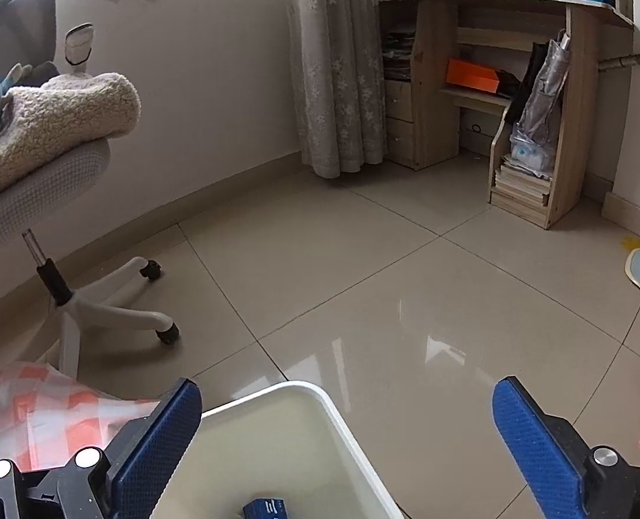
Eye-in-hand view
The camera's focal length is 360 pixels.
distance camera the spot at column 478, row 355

Roughly 662 millimetres

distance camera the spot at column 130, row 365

Roughly 765 millimetres

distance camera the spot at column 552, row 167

Roughly 897 millimetres

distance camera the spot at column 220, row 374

Roughly 723 millimetres

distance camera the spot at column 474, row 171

Roughly 1358 millimetres

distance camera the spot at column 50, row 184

Roughly 452 millimetres

